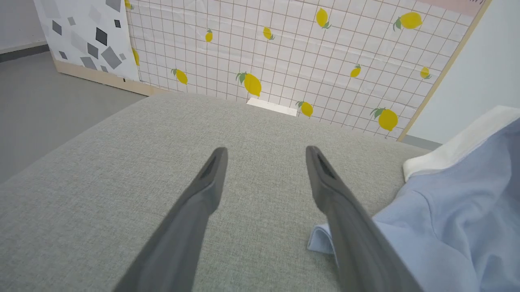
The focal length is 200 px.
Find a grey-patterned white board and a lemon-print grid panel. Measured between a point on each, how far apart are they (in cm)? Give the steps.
Grey-patterned white board: pixel (81, 36), depth ≈ 91.6 cm
Lemon-print grid panel: pixel (304, 53), depth ≈ 75.1 cm
Difference across the image ≈ 105.3 cm
Depth difference = 91.6 − 75.1 = 16.5 cm
Straight-line distance = √(difference across the image² + depth difference²) = √(105.3² + 16.5²) = 106.6 cm
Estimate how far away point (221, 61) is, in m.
0.84
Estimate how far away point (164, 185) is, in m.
0.20
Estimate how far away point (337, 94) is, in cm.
80.8
